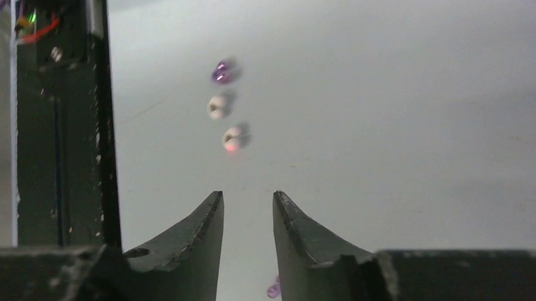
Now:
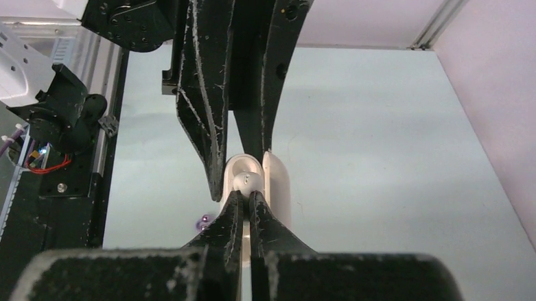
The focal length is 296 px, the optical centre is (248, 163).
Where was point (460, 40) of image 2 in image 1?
out of view
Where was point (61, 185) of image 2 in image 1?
[55, 50]
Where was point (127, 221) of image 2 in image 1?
[135, 82]
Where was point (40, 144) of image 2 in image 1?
[28, 11]
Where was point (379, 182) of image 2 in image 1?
out of view
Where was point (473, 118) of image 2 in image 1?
out of view
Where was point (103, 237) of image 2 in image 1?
[112, 104]
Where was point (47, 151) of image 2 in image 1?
[34, 17]
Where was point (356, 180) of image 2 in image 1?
out of view
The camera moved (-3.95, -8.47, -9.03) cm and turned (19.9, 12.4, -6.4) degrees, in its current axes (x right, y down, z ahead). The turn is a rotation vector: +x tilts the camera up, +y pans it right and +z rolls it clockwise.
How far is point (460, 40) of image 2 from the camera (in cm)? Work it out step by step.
Same point in image 1: out of view, so can't triangulate
Estimated depth ≈ 64.4 cm
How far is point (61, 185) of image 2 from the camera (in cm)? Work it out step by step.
Same point in image 1: (55, 50)
Lens distortion: small
Corrected for the turn = (55, 50) rotated by (-19.9, -12.4, 6.4) degrees = (-19, 123)
Parallax in x = -19 - 61 = -80 px
Pixels from centre = -19 - 248 = -267 px
Depth = (focal length · move right - pixels from centre · move ahead) / parallax = (296 · (-3.95) - (-267) · (-9.03)) / (-80) = (-1169.2 - 2411.01) / (-80) = -3580.21 / (-80) = 44.8 cm
